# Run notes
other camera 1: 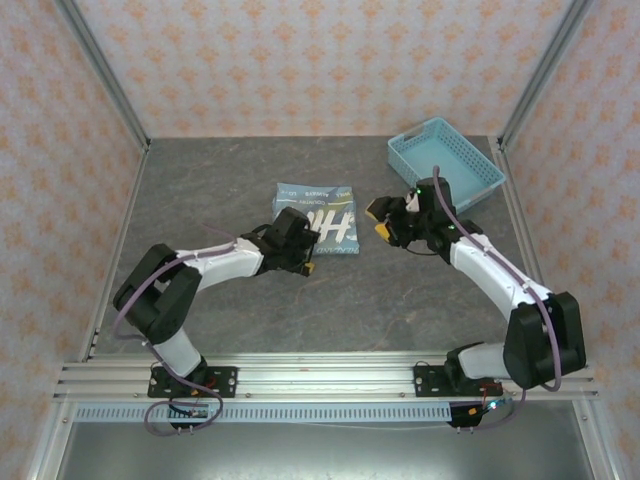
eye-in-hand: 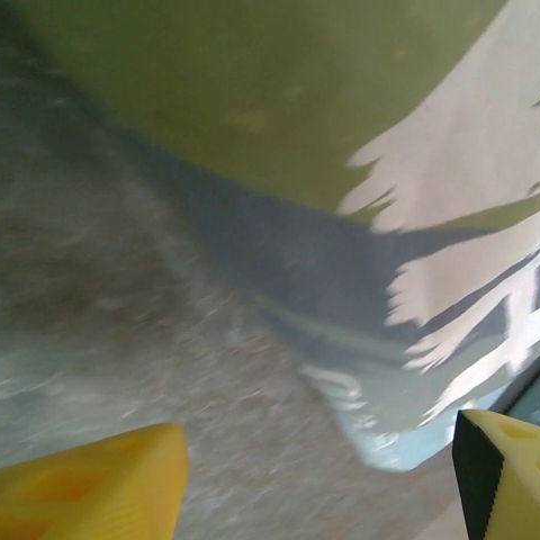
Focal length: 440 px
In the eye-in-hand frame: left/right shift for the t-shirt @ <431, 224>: right 2 centimetres
